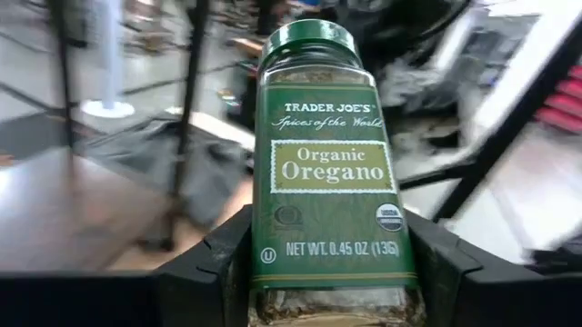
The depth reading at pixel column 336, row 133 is 9.6 cm.
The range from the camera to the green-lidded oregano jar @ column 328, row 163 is 9.0 cm.
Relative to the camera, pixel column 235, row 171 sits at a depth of 69.5 cm.
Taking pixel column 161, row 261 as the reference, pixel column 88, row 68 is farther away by 228.3 cm.
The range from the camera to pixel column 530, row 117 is 45.8 cm.
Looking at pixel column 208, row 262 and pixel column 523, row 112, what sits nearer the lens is pixel column 208, row 262.
